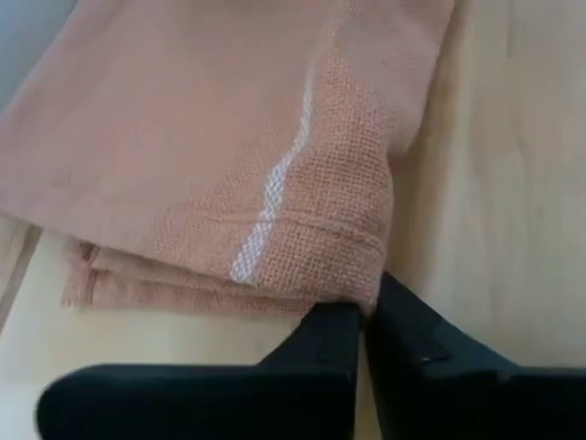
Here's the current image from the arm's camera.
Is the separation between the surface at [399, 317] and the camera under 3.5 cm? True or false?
false
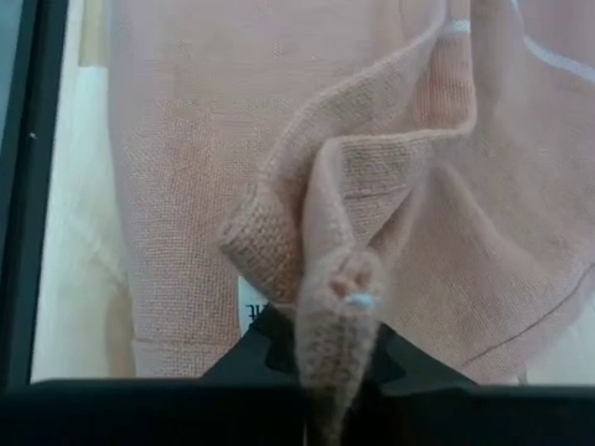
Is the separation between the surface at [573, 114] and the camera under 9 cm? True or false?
false
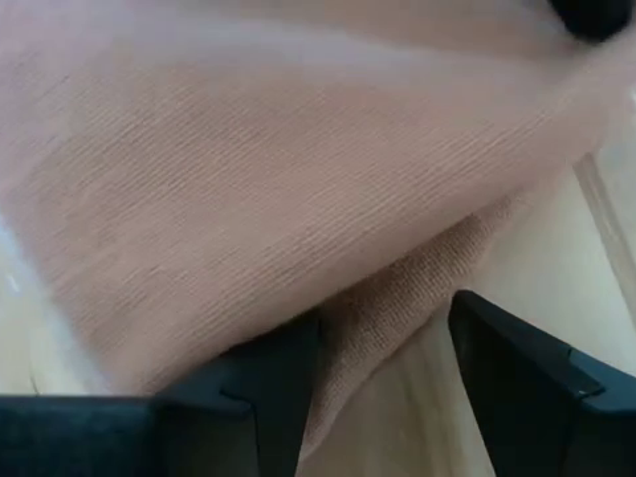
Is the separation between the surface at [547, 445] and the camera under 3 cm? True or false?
false
